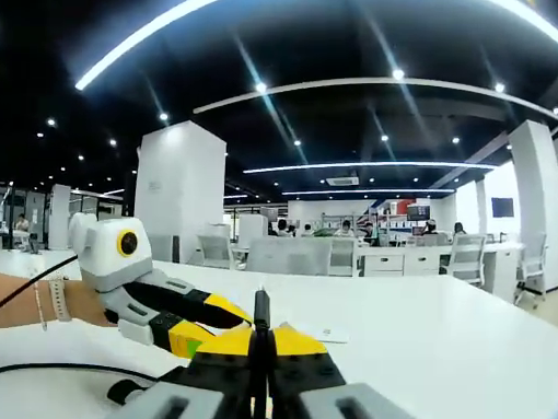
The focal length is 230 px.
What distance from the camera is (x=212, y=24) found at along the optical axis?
5.536 feet

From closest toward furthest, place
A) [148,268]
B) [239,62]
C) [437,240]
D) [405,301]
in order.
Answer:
[148,268] < [405,301] < [239,62] < [437,240]

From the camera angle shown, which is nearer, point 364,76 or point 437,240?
point 364,76

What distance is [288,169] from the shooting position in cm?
506.4

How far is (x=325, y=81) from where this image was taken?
242.5 centimetres

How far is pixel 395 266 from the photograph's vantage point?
199.2 cm

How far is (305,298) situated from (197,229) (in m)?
2.810

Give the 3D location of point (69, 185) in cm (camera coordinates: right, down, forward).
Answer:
(-607.8, -79.3, 463.9)

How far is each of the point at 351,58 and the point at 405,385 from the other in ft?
9.577

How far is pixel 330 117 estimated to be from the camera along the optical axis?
3.514 metres

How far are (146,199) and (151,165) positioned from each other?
20.81 inches

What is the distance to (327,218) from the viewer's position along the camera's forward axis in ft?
16.360

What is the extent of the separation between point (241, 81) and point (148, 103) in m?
1.448

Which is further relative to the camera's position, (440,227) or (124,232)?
(440,227)

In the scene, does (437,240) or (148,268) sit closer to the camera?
(148,268)

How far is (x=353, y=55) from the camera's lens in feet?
6.997

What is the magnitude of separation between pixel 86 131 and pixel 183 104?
2.091 m

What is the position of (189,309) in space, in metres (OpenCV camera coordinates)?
(-0.083, 0.094, 0.192)

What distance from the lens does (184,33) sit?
5.668 ft

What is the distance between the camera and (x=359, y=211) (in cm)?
482.8

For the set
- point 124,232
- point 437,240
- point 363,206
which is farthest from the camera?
point 363,206

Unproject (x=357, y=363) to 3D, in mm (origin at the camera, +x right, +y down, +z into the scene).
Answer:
(113, 209, 252)

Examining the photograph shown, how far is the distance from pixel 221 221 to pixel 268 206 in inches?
61.05
